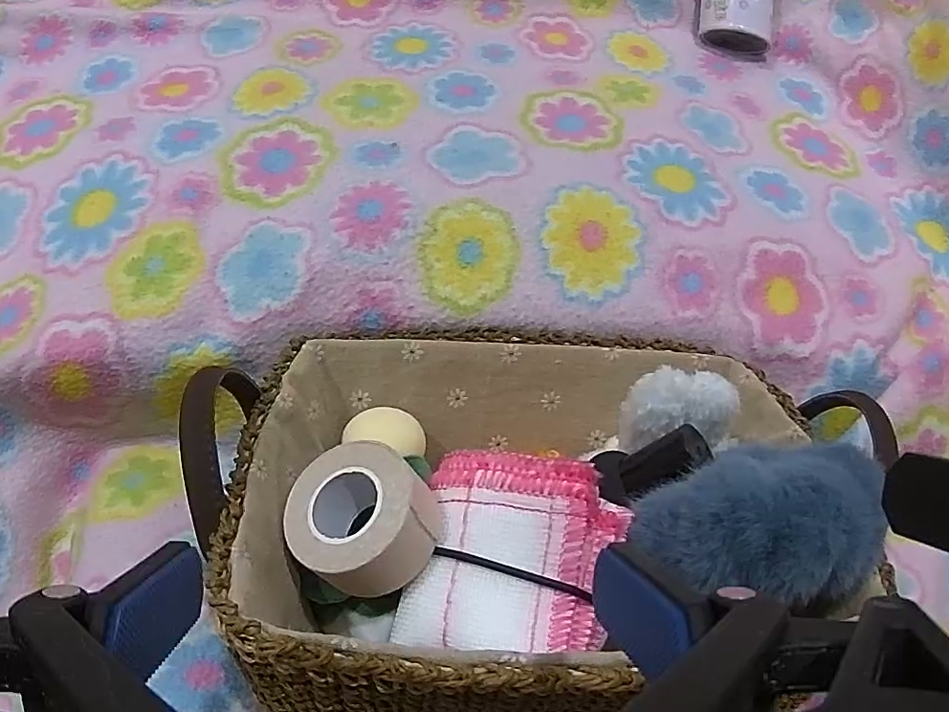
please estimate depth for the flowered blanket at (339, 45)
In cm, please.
48.7 centimeters
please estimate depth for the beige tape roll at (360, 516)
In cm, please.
23.7 centimeters
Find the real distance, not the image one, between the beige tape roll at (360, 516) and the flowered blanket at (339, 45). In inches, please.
15.4 inches
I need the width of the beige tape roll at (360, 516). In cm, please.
5.3 centimeters
